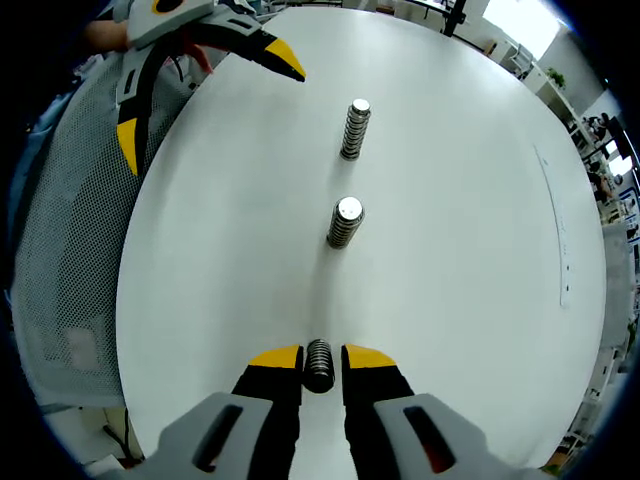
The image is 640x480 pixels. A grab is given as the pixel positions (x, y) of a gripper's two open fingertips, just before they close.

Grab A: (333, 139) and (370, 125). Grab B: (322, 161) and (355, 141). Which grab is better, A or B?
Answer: A

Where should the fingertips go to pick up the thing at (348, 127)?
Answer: [[329, 128], [377, 140]]

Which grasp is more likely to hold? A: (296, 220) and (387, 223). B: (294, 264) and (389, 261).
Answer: A

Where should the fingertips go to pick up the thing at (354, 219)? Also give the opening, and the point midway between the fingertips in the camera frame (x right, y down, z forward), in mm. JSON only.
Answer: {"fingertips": [[314, 217], [370, 240]], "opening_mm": 37, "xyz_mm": [12, -12, 127]}

